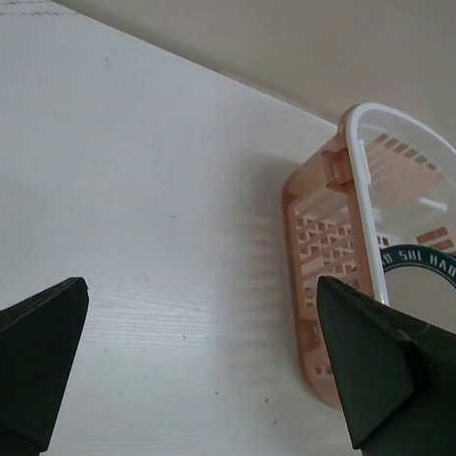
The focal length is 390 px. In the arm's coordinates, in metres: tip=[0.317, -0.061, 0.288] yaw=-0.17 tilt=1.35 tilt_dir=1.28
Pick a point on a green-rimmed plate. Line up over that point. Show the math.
Green-rimmed plate: pixel (432, 289)
Where the gripper would land: (68, 366)
Error right in the picture ≈ 0.365 m
Error up in the picture ≈ 0.090 m
Picture right, in the arm's axes = (cos(yaw), sin(yaw)) = (cos(-0.17), sin(-0.17)) = (0.986, -0.169)
Picture up, in the arm's axes = (-sin(yaw), cos(yaw)) = (0.169, 0.986)
Move = error right · picture right + error up · picture up = 0.365 · (0.986, -0.169) + 0.090 · (0.169, 0.986) = (0.375, 0.027) m
Target = tip + move = (0.317, -0.061) + (0.375, 0.027) = (0.692, -0.034) m
Length of the move = √(0.375² + 0.027²) = 0.376 m
Lined up to begin with (within 0.02 m)? 0.376 ≥ 0.02, so no
